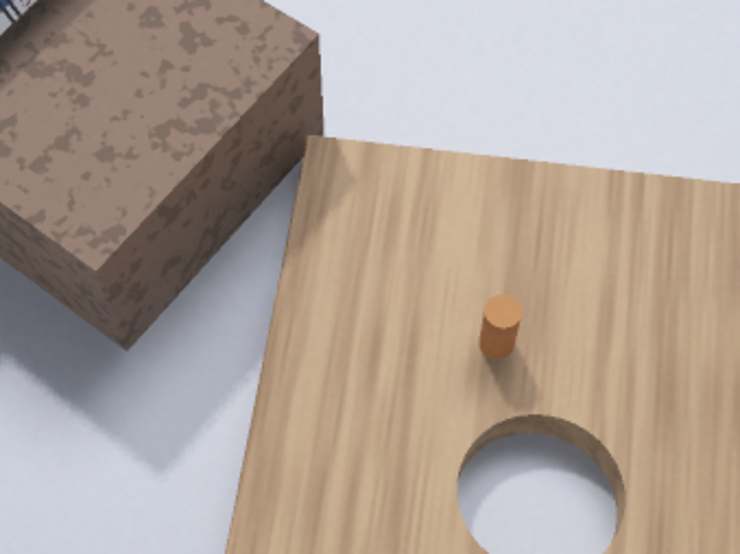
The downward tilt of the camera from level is 63°.
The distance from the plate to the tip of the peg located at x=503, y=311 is 0.014 m.
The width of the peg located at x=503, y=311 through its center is 0.007 m.
